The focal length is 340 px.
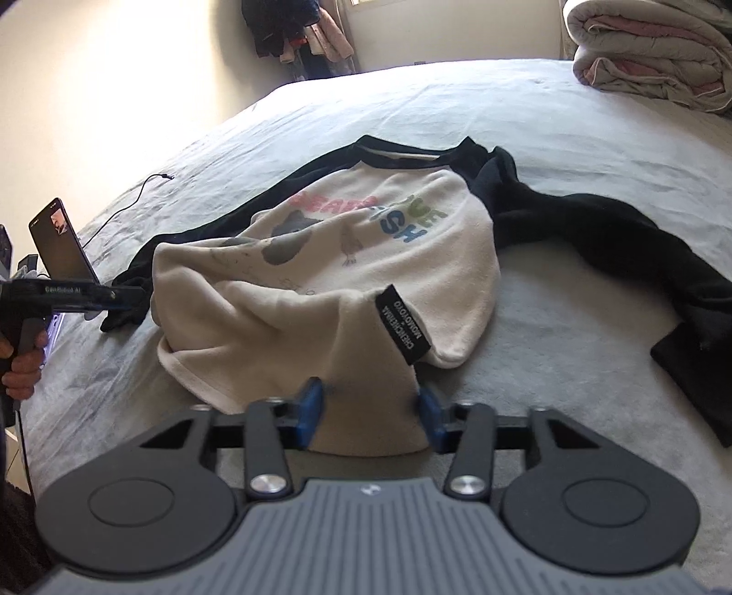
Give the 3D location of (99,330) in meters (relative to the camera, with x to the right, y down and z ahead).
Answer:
(-0.358, 0.035, 0.349)

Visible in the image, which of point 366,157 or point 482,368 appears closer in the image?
point 482,368

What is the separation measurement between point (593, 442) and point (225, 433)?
97mm

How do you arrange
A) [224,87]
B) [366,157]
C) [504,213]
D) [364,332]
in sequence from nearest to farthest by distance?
[364,332]
[504,213]
[366,157]
[224,87]

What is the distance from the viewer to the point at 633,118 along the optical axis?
39.7 centimetres

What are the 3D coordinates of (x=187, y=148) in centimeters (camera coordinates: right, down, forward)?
(-73.1, -62.7, 113.2)

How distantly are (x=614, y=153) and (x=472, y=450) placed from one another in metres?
0.454

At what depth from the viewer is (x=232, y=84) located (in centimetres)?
187.8

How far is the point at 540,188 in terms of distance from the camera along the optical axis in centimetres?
30.6

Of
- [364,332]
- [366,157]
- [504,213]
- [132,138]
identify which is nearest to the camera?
[364,332]

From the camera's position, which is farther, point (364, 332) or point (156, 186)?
point (156, 186)

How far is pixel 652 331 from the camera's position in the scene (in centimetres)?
16.5

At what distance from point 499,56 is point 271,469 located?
2495mm

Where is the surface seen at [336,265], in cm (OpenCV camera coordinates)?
(-2.8, -3.3, 29.4)

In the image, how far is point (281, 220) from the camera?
1.174 ft

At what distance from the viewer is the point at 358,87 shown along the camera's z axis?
3.332 feet

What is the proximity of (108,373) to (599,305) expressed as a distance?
449mm

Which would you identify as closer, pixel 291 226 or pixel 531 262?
pixel 531 262

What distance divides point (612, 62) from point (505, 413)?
888mm

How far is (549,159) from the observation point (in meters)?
0.345

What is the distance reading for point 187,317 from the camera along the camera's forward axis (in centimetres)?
20.8

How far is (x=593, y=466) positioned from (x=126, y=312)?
429 millimetres

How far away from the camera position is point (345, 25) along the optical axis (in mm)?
1899
